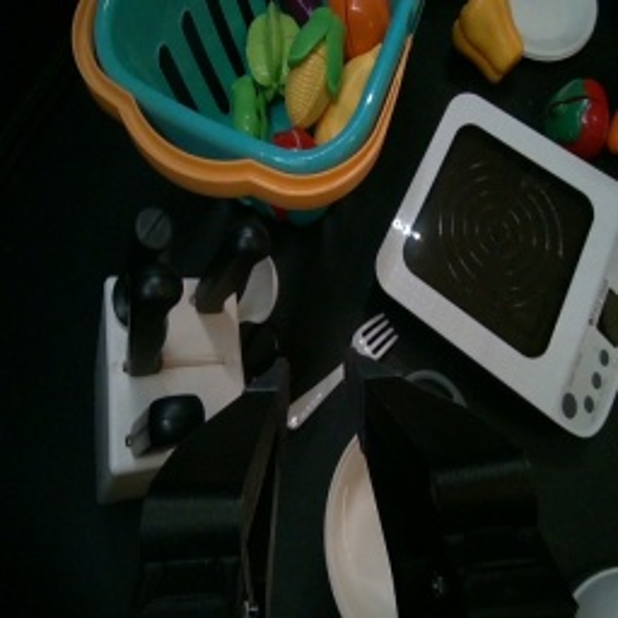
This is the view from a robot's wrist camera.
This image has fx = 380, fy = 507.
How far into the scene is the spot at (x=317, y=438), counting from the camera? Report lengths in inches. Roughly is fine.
11 inches
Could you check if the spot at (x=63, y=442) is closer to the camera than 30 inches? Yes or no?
Yes
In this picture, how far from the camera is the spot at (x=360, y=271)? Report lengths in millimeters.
322 millimeters
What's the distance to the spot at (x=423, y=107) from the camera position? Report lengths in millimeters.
356 millimeters
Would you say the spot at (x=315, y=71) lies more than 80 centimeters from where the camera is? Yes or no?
No
